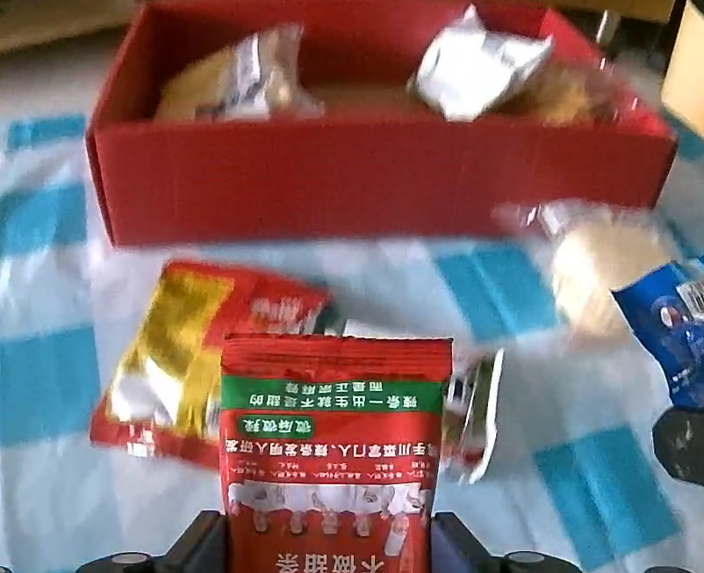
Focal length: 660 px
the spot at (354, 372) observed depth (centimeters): 15.4
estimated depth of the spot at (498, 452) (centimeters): 25.1
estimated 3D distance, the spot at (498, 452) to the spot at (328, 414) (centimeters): 12.5
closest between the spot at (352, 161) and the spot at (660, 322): spot at (660, 322)
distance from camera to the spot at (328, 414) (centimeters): 14.9
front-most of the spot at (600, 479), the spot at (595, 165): spot at (600, 479)
